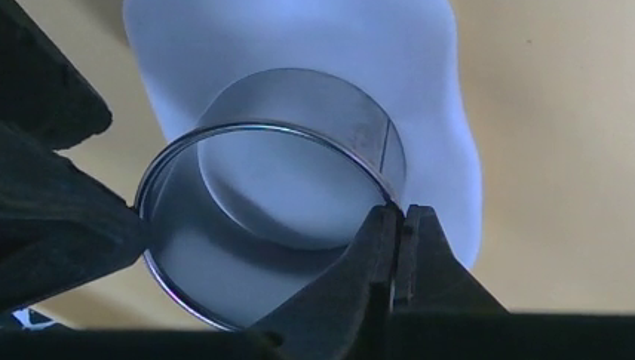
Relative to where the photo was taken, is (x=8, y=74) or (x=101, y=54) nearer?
(x=8, y=74)

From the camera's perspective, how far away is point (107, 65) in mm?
183

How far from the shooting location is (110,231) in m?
0.124

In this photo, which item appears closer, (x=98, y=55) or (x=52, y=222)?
(x=52, y=222)

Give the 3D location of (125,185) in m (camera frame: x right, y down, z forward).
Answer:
(-0.055, 0.001, 0.203)

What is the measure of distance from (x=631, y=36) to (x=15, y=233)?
0.425 feet

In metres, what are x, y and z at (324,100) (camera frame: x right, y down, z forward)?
(0.002, -0.019, 0.154)

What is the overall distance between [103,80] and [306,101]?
65mm

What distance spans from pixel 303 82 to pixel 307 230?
1.63 inches

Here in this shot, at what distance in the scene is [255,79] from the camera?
165mm

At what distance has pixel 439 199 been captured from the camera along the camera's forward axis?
0.172 meters

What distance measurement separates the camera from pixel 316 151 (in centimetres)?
16.7

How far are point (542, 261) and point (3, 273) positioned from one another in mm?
128

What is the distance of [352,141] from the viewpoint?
0.473 ft

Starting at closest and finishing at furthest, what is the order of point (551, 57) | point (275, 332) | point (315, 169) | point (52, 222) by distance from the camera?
point (275, 332) < point (52, 222) < point (551, 57) < point (315, 169)

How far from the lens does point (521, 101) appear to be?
15.5 cm

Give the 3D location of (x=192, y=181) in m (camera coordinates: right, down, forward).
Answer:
(-0.030, 0.000, 0.165)

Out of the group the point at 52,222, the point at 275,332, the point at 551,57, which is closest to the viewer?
the point at 275,332

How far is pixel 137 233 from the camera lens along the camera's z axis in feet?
0.435

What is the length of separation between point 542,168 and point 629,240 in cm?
3.3

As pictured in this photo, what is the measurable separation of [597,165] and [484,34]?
1.80 inches

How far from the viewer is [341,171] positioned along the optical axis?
16.7cm

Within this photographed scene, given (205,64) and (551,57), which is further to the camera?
(205,64)
